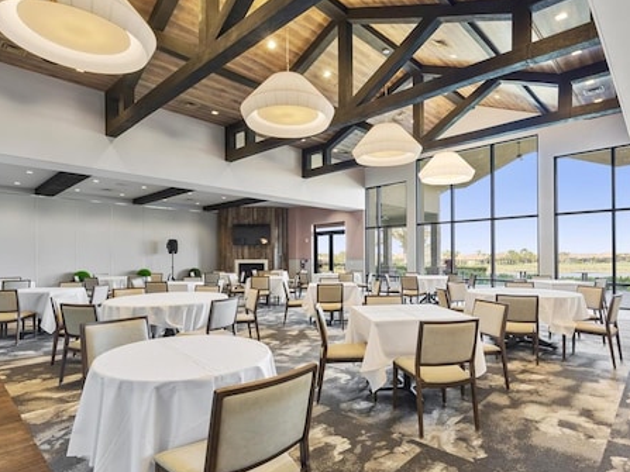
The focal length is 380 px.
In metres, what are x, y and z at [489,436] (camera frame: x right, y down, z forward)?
(1.32, 1.51, 2.81)

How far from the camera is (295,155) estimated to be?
11356mm

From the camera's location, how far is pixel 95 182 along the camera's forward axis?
11039 millimetres

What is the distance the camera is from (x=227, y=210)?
653 inches

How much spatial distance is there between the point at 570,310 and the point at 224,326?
443cm

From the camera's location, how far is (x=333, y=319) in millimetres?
8065

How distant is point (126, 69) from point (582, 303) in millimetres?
6010

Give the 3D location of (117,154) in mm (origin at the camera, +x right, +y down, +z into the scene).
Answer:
(-3729, -1549, 7512)

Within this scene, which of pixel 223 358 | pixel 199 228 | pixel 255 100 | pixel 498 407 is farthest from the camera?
pixel 199 228

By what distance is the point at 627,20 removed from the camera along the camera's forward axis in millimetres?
2892

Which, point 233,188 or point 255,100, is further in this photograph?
point 233,188

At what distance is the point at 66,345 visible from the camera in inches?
164

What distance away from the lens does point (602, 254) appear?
894cm

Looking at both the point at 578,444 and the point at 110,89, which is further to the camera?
the point at 110,89

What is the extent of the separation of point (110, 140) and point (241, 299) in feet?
16.9

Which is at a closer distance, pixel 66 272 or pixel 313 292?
pixel 313 292

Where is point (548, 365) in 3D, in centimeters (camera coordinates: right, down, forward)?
(288, 160, 456)

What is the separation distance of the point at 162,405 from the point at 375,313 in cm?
232

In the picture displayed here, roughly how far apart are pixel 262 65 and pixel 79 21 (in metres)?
4.23

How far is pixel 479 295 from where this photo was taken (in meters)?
5.56

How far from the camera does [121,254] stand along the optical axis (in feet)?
48.0

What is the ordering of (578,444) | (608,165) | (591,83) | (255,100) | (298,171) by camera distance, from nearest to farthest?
(578,444), (255,100), (591,83), (608,165), (298,171)

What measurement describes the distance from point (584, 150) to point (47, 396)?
1096 centimetres
